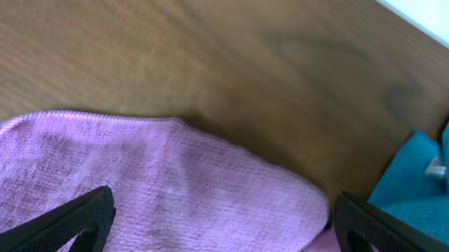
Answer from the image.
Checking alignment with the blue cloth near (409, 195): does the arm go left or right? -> right
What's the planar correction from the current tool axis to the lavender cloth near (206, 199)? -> left by 1.4 centimeters / down by 6.6 centimeters
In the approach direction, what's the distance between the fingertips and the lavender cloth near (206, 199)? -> 7.7 centimeters
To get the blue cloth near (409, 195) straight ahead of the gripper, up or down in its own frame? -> down
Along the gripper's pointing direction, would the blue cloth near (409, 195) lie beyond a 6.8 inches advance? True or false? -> false
